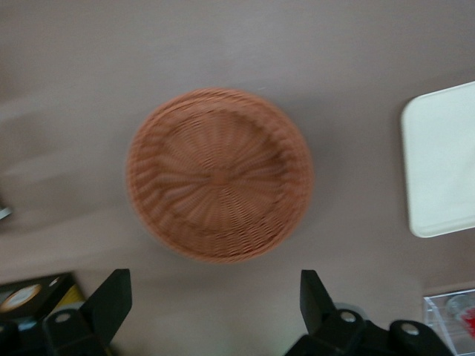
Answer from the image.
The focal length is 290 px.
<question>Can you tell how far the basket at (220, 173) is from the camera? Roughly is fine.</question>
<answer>around 19 inches</answer>
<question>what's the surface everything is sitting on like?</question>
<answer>It's a plain, smooth greyish surface with a slight sheen.</answer>
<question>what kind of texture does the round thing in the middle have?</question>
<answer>woven, wicker-like</answer>
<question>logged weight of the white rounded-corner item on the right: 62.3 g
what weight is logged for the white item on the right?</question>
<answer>62.3 g</answer>
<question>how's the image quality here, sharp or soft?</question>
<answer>a bit soft, slightly blurry</answer>
